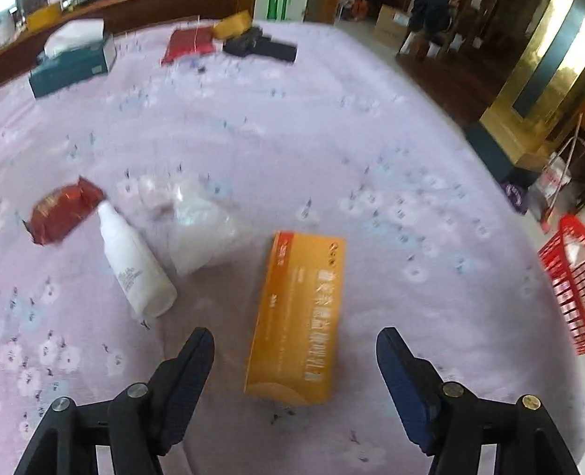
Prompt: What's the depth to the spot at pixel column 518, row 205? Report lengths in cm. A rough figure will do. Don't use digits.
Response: One hundred forty-nine centimetres

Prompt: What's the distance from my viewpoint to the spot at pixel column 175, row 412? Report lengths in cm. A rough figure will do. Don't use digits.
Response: Seven centimetres

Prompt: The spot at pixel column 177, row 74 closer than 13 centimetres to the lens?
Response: No

